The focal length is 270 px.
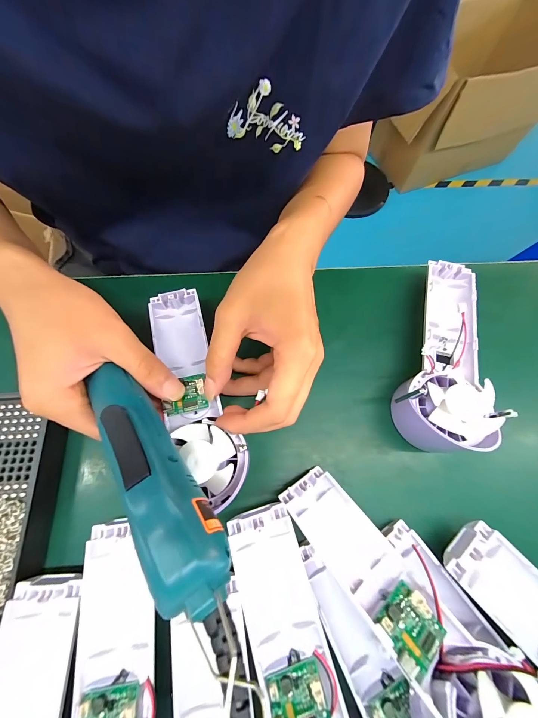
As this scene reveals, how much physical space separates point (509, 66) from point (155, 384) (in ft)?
6.042

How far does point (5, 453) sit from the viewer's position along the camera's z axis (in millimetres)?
200

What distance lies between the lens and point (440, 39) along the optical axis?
0.195m

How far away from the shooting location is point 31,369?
0.157m

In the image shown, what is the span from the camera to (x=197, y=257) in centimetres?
34.4

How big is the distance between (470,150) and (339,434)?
1666 mm

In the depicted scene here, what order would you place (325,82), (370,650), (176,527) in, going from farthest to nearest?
1. (325,82)
2. (370,650)
3. (176,527)

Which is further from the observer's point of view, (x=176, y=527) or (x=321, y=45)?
(x=321, y=45)

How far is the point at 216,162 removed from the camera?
254 millimetres

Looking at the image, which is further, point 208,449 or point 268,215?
point 268,215

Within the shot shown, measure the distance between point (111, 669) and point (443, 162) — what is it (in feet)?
6.128

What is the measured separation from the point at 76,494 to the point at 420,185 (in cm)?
180.2

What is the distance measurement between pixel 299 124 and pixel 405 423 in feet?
0.832

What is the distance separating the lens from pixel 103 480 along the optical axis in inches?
8.17

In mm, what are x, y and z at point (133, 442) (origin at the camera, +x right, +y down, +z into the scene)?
(-69, 43, 136)

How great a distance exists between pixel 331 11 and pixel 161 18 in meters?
0.102

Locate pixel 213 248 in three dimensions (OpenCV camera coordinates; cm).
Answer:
(-7.0, -13.8, 33.2)

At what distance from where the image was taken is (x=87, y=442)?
0.703 feet

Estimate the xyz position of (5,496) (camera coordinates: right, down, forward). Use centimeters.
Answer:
(-18.8, 9.8, 18.9)

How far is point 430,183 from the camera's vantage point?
4.400 feet

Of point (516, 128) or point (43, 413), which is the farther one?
point (516, 128)

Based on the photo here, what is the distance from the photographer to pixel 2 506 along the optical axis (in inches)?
7.32

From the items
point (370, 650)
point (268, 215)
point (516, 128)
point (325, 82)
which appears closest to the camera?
point (370, 650)
